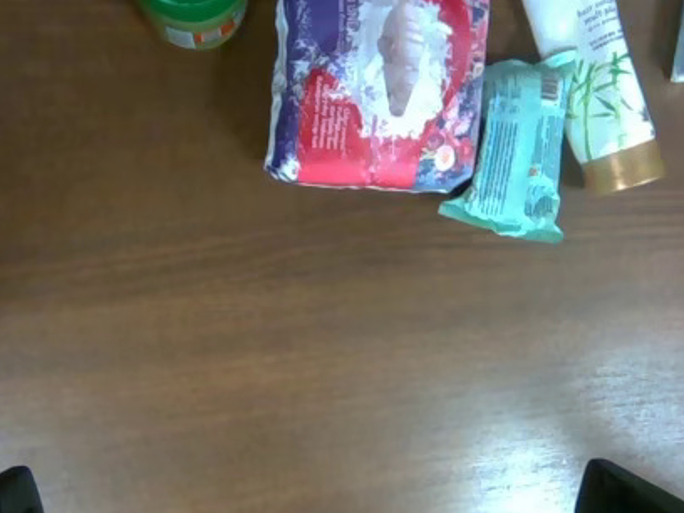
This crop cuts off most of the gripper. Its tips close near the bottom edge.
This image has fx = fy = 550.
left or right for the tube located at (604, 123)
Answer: right
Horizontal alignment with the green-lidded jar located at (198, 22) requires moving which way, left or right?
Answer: left
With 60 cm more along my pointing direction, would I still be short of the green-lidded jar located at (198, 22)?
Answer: No
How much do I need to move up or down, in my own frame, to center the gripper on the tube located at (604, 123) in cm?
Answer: up: 2.1
